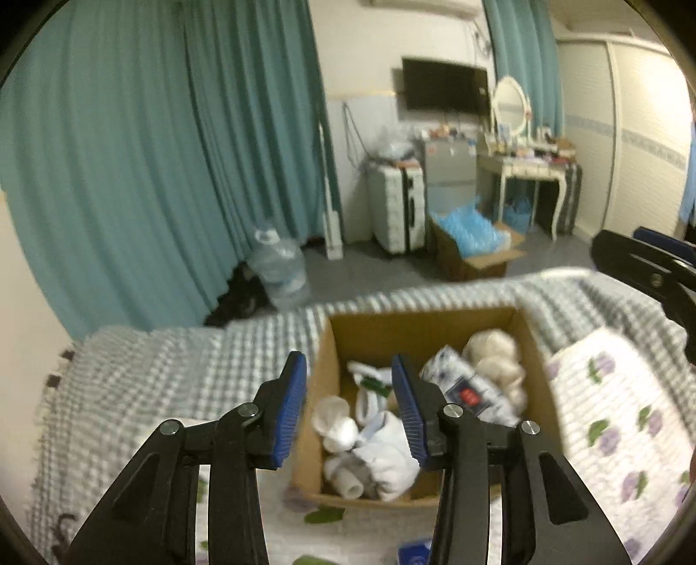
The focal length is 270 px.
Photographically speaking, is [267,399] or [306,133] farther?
[306,133]

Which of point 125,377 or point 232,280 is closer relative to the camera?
point 125,377

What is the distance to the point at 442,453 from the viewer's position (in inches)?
2.49

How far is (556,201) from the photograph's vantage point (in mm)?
1639

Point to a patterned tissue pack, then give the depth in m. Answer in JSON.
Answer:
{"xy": [465, 391], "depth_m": 0.205}

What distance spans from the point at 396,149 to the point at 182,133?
1.33 meters

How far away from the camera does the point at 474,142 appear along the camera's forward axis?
1428 millimetres

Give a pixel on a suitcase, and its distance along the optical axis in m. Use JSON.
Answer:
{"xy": [396, 208], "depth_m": 1.571}

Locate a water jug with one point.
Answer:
[278, 265]

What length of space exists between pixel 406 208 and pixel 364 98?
859mm

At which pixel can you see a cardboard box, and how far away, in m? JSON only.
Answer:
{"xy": [435, 324], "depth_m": 0.272}

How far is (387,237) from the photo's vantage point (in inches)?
68.45

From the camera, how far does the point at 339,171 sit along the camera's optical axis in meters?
1.80

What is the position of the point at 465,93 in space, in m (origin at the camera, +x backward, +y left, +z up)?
(-1.429, -0.888, 1.465)

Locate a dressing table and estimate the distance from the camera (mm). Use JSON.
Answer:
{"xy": [530, 173], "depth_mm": 1460}

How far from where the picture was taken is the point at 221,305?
1.56 meters

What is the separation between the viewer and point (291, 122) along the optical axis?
159.6 cm

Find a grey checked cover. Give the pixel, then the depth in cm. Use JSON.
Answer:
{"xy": [173, 373], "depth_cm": 35.1}

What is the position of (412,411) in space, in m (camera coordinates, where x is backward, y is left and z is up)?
(-0.086, -0.024, -0.042)

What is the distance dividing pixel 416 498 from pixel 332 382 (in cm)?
15.8

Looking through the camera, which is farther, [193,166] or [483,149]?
[483,149]

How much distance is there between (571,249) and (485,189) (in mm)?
936

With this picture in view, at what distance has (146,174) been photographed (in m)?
0.89
